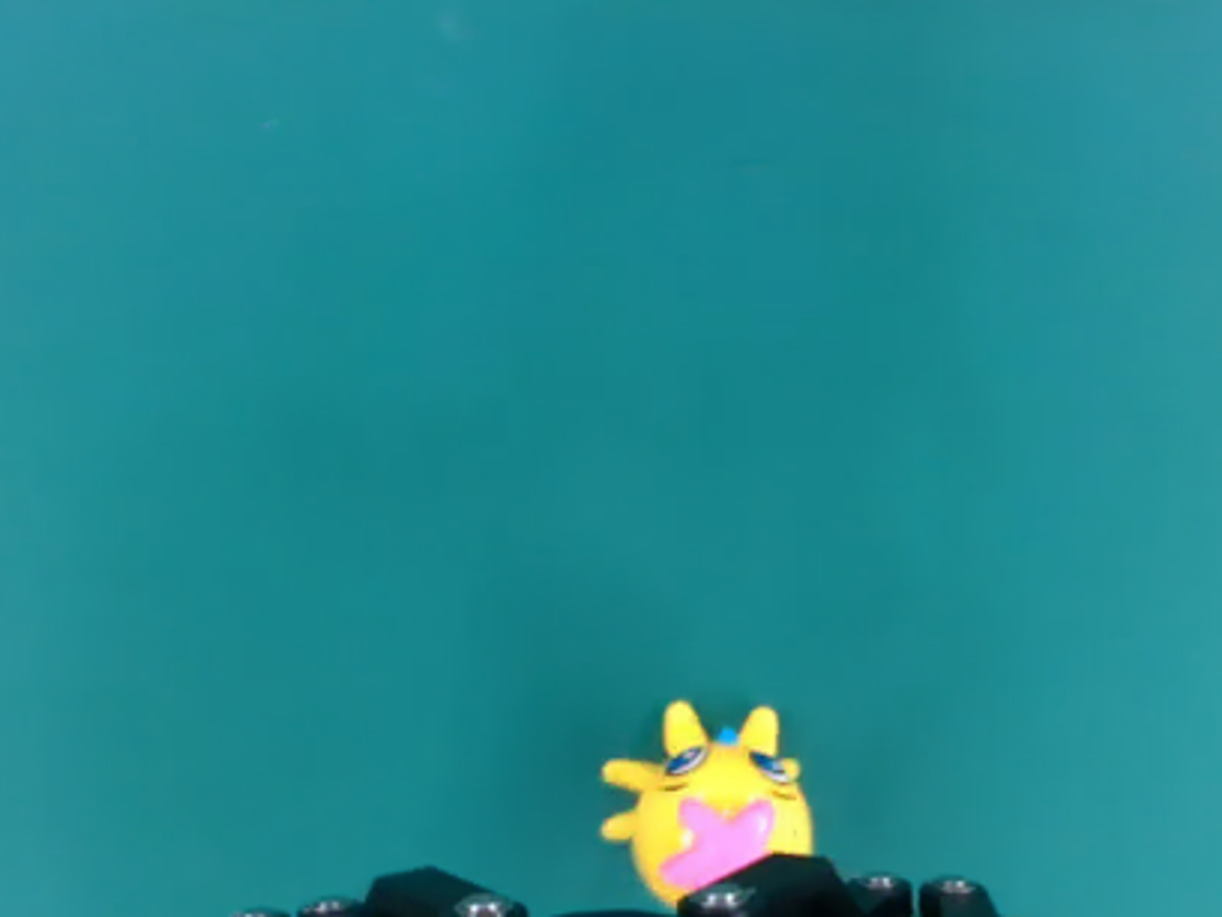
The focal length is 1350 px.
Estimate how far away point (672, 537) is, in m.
0.39
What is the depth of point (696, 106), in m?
0.39
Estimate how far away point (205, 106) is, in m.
0.39
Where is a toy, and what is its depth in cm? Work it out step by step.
Position in the image: (720, 816)
Edge pixels: (602, 830), (789, 759)
Apparent size = sqrt((789 - 602)^2 + (830 - 759)^2) = 200 px
Physical size ≈ 5.7 cm
Depth = focal length * physical size / apparent size = 1350 * 5.7 / 200 = 38.5 cm
